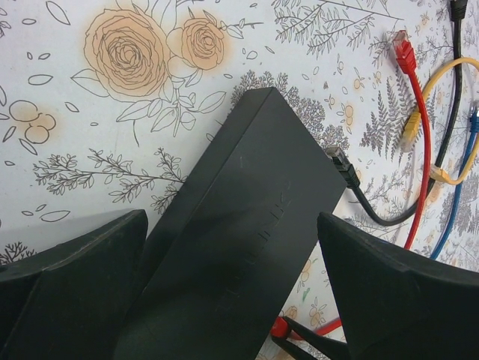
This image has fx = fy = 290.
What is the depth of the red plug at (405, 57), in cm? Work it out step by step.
Actual size: about 4.0 cm
Endpoints: (399, 30), (409, 73)
Apparent size = sqrt((409 - 399)^2 + (73 - 30)^2) = 44 px
Distance from the camera = focal length * actual size / apparent size = 290 * 4.0 / 44 = 26.4 cm
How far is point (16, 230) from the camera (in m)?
0.121
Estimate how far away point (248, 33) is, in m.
0.172
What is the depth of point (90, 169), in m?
0.134
